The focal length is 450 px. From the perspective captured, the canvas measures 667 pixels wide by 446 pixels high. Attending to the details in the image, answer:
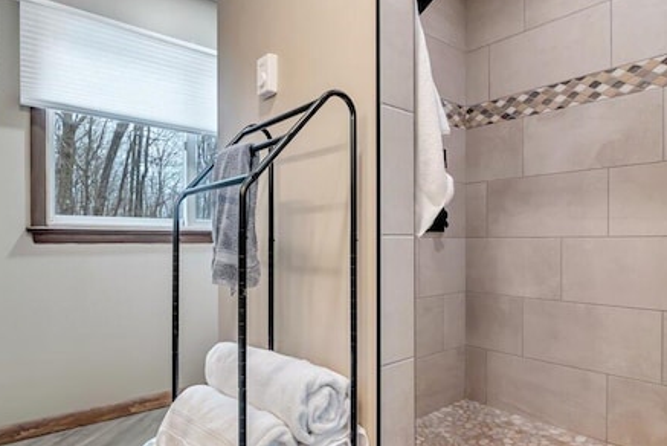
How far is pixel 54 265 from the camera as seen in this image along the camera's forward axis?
242cm

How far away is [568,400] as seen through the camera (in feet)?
6.79

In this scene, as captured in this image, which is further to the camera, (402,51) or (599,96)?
(599,96)

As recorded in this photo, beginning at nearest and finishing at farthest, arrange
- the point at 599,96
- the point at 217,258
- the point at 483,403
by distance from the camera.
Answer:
the point at 217,258 < the point at 599,96 < the point at 483,403

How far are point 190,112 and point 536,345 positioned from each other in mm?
2396

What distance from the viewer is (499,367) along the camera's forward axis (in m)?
2.37

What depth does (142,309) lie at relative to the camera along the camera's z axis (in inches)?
105

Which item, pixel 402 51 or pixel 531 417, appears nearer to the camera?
pixel 402 51

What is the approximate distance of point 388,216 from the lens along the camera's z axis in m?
1.07

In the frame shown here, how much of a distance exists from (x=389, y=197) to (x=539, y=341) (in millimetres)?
1589

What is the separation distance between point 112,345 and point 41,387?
36 cm

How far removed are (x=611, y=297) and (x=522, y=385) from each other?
67 cm

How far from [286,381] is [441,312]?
5.18 feet

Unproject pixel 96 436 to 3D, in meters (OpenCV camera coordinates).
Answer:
(-1.18, 1.07, 2.29)

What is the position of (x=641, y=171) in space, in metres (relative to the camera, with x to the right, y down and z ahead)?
(1.30, -0.21, 1.83)

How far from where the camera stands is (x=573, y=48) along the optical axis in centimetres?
211

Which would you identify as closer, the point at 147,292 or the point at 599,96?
the point at 599,96

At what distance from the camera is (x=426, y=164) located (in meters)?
1.17

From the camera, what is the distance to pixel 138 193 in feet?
9.14

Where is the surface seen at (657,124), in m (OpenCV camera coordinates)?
(1.32, -0.40, 1.78)

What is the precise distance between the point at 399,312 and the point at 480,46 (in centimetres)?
197

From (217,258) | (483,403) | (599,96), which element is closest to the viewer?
(217,258)

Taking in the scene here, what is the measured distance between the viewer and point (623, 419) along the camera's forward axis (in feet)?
6.05
